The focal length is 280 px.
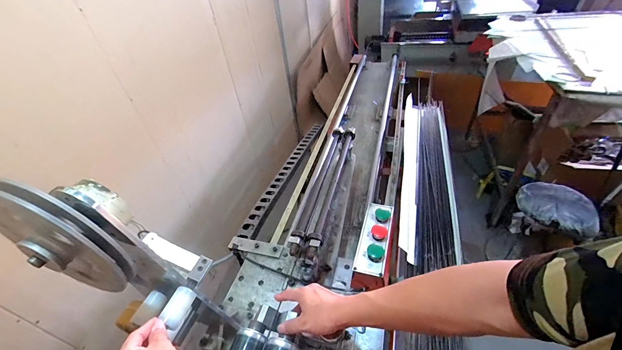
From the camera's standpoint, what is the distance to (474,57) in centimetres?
237.0

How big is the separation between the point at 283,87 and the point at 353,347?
1.76 metres

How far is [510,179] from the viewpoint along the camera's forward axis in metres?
1.65

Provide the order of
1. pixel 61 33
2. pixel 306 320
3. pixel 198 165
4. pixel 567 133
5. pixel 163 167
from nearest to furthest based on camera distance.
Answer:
pixel 306 320 → pixel 61 33 → pixel 163 167 → pixel 198 165 → pixel 567 133

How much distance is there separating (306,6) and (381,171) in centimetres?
204.9

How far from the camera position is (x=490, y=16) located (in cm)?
211.2

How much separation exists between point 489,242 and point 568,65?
1.02 metres

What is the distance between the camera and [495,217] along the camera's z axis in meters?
1.69

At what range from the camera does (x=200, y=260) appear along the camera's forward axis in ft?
1.68

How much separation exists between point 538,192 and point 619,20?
1114 millimetres

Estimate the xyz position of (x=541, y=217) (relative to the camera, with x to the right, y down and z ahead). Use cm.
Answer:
(98.7, 18.4, 118.1)

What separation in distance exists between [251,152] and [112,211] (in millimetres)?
1299

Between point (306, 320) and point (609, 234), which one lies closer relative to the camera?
point (306, 320)

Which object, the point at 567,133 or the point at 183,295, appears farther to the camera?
the point at 567,133

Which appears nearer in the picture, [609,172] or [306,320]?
[306,320]

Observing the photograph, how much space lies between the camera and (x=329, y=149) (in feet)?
3.20

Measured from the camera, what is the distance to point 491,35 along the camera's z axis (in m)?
1.71

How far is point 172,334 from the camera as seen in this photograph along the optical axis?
0.45 metres

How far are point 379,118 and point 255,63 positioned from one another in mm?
822

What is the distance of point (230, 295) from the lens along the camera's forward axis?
28.11 inches

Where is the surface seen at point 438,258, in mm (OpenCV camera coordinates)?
(339, 221, 735)

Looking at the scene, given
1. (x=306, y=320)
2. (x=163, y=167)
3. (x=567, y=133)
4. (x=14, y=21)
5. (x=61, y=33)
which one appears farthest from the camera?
(x=567, y=133)

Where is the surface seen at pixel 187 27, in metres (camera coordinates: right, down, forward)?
(-0.557, -0.667, 1.249)
